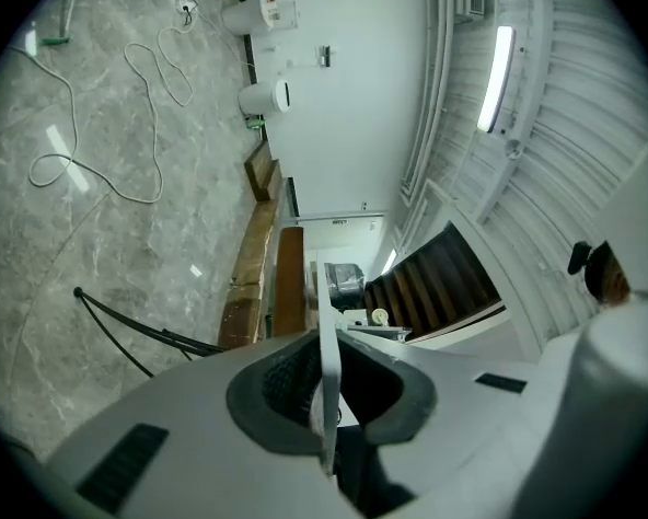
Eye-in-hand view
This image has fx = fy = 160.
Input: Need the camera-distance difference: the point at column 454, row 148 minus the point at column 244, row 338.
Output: 0.80m.
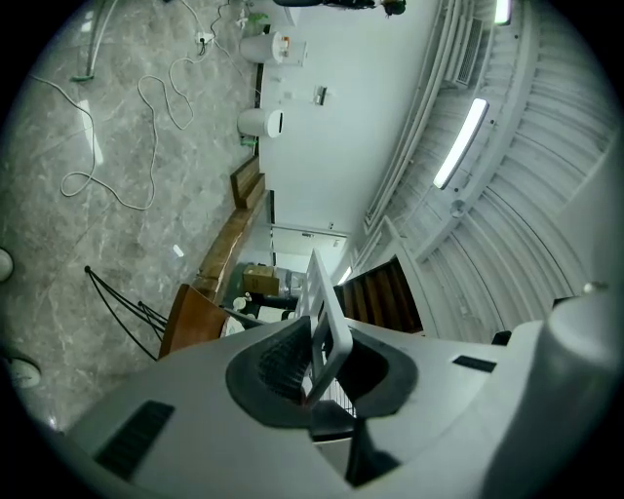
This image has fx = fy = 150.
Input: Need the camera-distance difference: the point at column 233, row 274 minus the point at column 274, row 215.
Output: -1.82m.
